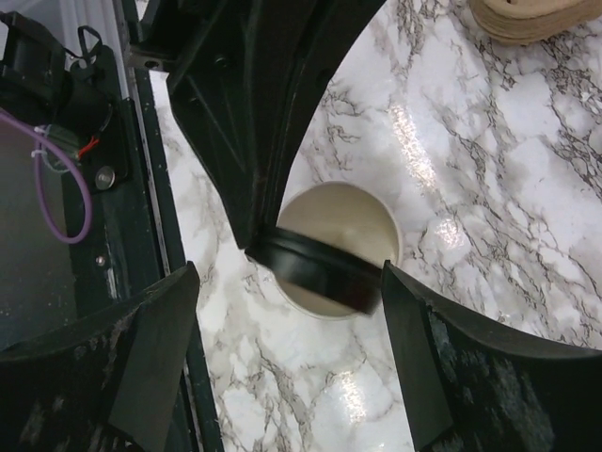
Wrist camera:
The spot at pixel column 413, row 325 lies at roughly 10.8 centimeters from the camera.
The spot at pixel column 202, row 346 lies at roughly 38.1 centimeters from the camera.
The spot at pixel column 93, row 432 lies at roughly 7.6 centimeters from the camera.
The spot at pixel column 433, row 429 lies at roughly 9.2 centimeters from the camera.
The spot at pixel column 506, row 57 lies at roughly 32.3 centimeters from the camera.
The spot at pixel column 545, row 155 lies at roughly 30.1 centimeters from the camera.
